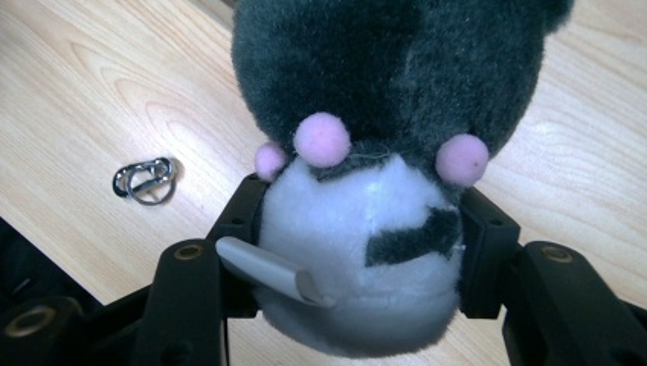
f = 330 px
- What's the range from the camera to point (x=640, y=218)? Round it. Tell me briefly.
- From the lens, point (x=640, y=218) is about 8 in away.
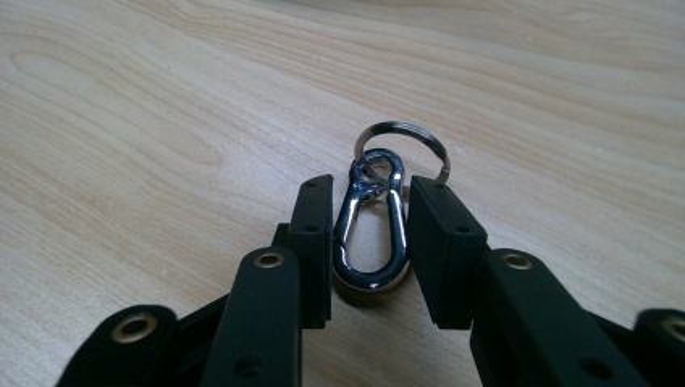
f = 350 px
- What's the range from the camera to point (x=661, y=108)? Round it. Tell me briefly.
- From the lens, point (x=661, y=108) is about 6 in away.
